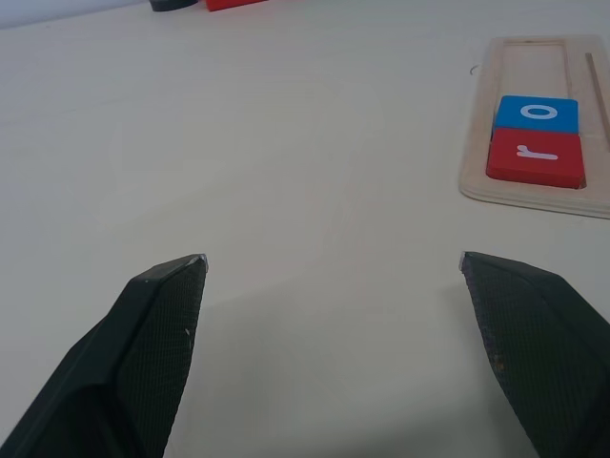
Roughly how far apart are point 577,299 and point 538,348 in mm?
12

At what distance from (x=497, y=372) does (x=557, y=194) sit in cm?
10.9

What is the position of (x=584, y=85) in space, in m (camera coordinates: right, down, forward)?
(0.167, -0.087, 0.221)

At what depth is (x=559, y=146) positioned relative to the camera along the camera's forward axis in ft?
0.56

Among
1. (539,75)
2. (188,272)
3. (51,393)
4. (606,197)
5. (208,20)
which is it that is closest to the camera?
(51,393)

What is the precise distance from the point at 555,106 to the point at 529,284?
6.55 inches

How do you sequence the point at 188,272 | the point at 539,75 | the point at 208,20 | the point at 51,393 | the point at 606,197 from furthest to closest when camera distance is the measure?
the point at 208,20 → the point at 539,75 → the point at 606,197 → the point at 188,272 → the point at 51,393

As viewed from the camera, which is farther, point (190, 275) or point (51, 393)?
point (190, 275)

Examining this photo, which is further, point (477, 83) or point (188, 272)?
point (477, 83)

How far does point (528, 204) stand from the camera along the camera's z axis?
160 mm

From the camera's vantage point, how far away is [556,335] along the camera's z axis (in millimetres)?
66

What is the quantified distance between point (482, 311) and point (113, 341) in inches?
3.19

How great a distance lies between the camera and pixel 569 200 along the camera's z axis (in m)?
0.15

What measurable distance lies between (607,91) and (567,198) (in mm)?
107

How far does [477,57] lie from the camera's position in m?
0.27

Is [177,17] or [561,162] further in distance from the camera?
[177,17]

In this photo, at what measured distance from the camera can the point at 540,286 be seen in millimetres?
72

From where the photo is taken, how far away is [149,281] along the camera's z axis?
7.5cm

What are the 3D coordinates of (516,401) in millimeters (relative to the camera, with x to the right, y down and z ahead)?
(44, 35, 77)

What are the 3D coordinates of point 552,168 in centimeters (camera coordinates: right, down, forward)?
(10.7, -2.7, 16.1)

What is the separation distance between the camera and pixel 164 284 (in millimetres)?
74

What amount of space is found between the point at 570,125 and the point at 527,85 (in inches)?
2.55

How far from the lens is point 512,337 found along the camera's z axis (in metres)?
0.08
